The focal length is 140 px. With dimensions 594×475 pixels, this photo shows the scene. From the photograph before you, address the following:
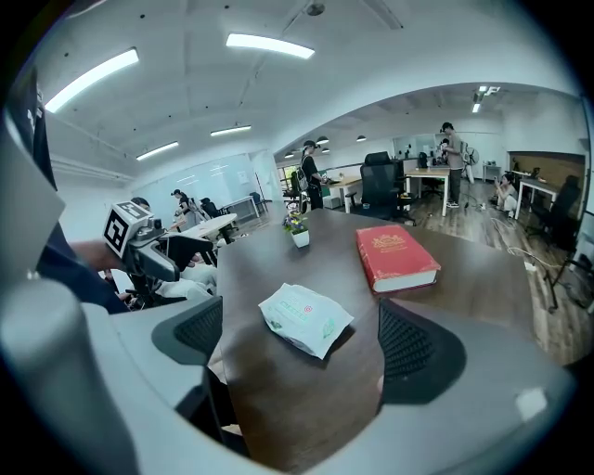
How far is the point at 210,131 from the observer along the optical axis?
3.92m

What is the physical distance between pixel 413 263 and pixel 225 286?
1.978 ft

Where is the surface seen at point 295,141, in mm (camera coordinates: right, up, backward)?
(-31, 2962, -4132)

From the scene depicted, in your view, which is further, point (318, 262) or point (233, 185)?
point (233, 185)

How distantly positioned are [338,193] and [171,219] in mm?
5553

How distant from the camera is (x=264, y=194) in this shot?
5548mm

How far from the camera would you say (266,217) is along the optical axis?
4719 millimetres

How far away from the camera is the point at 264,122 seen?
4.67 m

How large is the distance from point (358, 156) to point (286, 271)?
680.4 cm

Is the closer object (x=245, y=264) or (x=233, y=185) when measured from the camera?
(x=245, y=264)

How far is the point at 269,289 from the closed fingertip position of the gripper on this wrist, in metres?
0.34

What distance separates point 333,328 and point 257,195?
206.63 inches

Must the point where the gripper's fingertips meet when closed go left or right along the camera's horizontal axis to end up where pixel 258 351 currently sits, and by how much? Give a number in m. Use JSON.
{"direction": "left", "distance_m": 0.074}

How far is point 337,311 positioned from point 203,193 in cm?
566.9

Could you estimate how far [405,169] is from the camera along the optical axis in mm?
2159

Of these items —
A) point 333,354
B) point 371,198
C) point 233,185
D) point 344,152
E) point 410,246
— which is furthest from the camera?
point 344,152

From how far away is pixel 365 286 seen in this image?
33.8 centimetres

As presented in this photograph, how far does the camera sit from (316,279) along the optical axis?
1.359ft

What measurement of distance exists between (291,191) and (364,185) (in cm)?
322.0

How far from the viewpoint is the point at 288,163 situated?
5.78m

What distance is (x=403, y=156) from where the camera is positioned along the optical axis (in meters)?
4.34

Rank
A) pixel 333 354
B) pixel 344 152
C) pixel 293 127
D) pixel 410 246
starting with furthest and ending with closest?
pixel 344 152 → pixel 293 127 → pixel 410 246 → pixel 333 354

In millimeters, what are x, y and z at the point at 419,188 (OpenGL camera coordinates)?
(3035, 1062, -2717)

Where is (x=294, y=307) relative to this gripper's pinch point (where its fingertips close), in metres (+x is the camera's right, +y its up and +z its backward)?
(0.003, -0.115, -0.183)

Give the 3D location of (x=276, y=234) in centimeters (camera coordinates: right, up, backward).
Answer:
(-12.4, -1.4, -84.6)

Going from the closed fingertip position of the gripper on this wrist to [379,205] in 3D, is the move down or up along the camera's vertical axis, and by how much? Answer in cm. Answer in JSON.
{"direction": "up", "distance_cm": 40.6}
